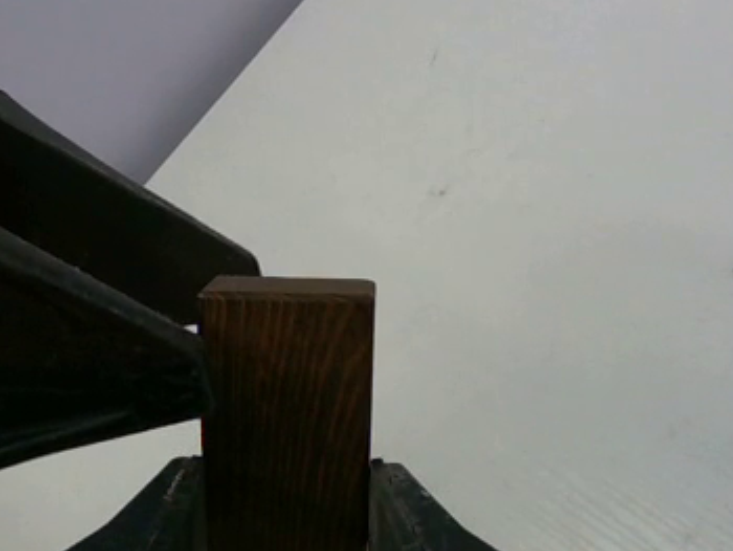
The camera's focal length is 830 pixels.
> For this image, determine the depth of the dark block at (287, 369). No need to be exact.
About 138 mm from the camera.
> Guess how far the surface at (650, 227) is from the lens. No need to be exact.
I'd estimate 455 mm.
> In this picture, how far from the camera is the surface at (463, 162)? No need to be exact.
Estimated at 551 mm.
> Report the depth value at the surface at (262, 413). No need to be exact.
Close to 139 mm.
> Tell me the distance between the surface at (262, 413) and the surface at (539, 476). No need to be exact.
Around 290 mm, point to point.
> What's the camera's distance to the surface at (539, 147)? No need to be exact.
I'd say 525 mm.
> Give an estimate of the distance between the surface at (463, 162) and the dark block at (287, 369). No need to be exact.
Approximately 429 mm.
